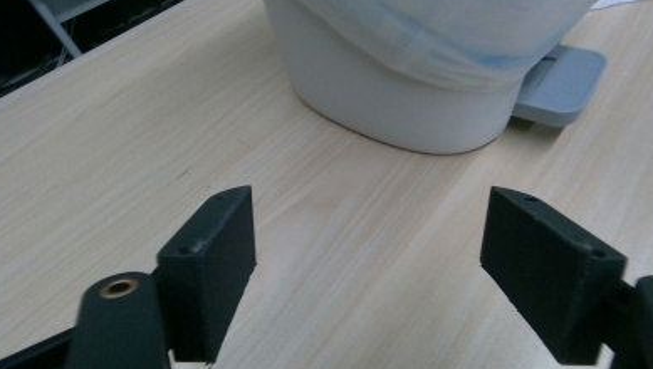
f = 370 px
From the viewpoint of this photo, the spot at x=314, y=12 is 181 mm away.
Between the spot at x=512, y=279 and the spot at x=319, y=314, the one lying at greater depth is the spot at x=319, y=314.
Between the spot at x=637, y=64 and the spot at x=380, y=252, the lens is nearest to the spot at x=380, y=252.
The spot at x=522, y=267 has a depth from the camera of 86 mm.
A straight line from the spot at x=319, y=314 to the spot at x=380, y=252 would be 45 mm long.
